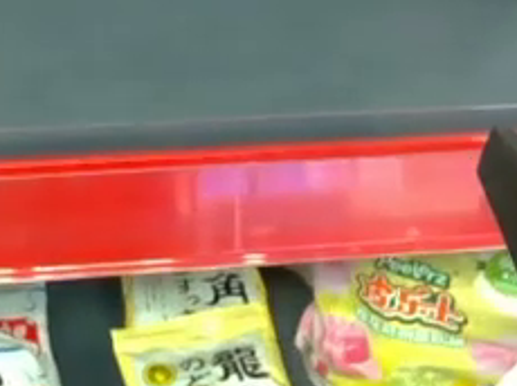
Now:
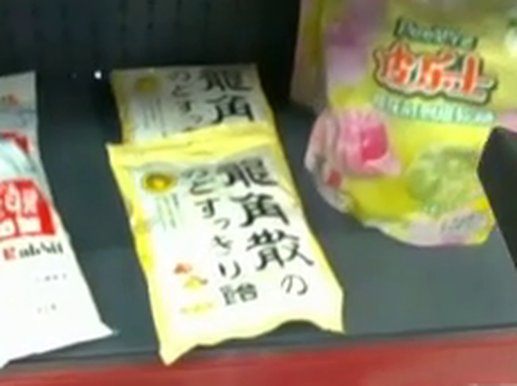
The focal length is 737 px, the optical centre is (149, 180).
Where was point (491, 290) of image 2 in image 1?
out of view
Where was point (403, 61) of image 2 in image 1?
[383, 290]
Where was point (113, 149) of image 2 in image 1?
[117, 334]
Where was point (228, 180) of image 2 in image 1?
[223, 374]
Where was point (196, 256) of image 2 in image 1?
out of view
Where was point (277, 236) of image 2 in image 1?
out of view
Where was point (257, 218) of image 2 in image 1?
out of view
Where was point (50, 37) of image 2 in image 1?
hidden
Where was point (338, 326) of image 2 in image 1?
out of view
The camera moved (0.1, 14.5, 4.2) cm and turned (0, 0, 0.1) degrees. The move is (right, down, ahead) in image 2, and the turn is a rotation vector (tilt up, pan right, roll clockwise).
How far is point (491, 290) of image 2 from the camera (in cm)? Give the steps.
Match in image 1: out of view, so can't triangulate
Depth ≈ 48.2 cm
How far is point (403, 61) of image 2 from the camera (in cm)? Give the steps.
Match in image 1: (383, 290)
Lens distortion: small
With the camera's turn undone = (383, 290) rotated by (0, 0, -0.1) degrees = (383, 290)
Shift in y = 290 - 61 = 229 px
Pixels from centre = 290 - 180 = 110 px
Depth = (focal length × move down - pixels from centre × move ahead) / shift = (737 × 14.5 - 110 × 4.2) / 229 = (10686.5 - 462) / 229 = 10224.5 / 229 = 44.6 cm
